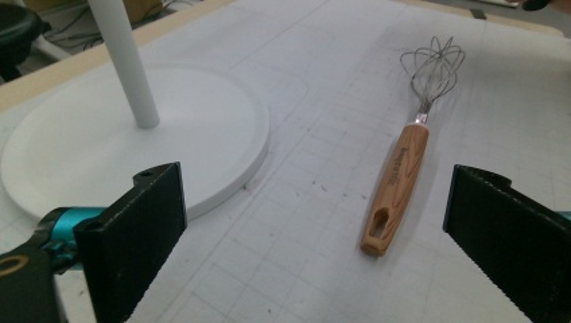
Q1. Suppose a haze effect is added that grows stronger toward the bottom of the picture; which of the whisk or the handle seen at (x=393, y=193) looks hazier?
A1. the handle

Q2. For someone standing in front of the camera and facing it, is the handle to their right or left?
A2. left

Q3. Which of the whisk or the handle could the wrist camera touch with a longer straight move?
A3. the whisk

